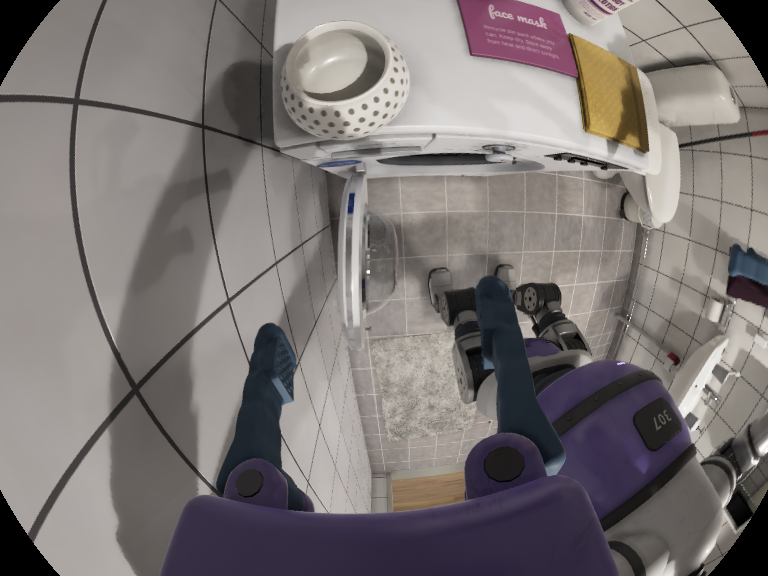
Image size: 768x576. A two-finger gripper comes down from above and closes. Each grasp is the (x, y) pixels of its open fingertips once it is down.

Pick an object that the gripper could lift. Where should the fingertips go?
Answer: [[370, 72], [415, 58]]

